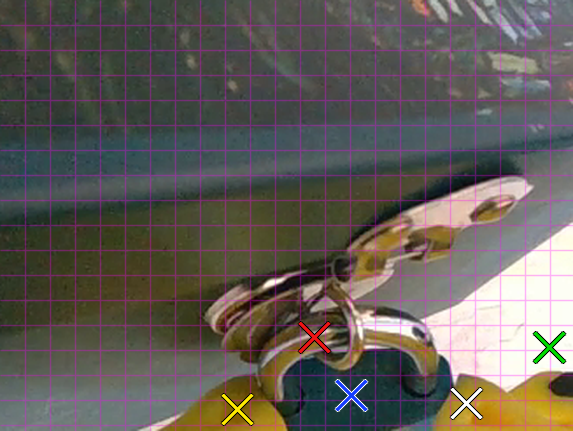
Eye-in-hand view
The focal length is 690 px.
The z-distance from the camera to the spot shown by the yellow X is nine centimetres.
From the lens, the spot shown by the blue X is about eight centimetres away.
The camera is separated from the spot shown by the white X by eight centimetres.
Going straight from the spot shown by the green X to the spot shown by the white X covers twenty-six centimetres.
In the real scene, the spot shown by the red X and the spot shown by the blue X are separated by one centimetre, point to point.
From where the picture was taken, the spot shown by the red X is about eight centimetres away.
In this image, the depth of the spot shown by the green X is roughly thirty-two centimetres.
